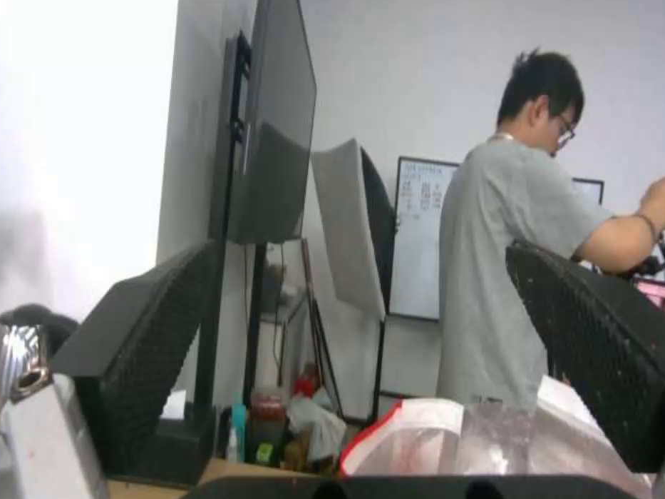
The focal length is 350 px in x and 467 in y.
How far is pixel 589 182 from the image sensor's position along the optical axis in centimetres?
255.9

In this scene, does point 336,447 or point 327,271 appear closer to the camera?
point 336,447

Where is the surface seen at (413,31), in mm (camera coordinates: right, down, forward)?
(677, -1367, 2884)

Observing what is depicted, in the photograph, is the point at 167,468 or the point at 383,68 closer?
the point at 167,468

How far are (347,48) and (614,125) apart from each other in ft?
7.28

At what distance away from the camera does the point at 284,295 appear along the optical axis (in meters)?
2.25

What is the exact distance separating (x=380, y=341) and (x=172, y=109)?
164.4cm

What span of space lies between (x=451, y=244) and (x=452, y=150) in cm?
199.1

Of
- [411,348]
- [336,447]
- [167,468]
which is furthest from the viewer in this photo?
[411,348]

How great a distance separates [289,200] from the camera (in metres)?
1.32

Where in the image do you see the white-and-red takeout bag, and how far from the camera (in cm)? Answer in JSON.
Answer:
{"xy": [431, 437], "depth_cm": 44.6}

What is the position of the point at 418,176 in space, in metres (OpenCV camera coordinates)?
(0.666, -0.421, 2.665)

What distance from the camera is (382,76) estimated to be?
2.91 meters

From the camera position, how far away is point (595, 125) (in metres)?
2.78

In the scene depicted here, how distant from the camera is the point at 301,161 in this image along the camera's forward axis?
57.37 inches

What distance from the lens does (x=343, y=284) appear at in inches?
80.92

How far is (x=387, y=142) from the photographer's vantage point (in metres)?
2.91

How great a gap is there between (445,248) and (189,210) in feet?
2.60
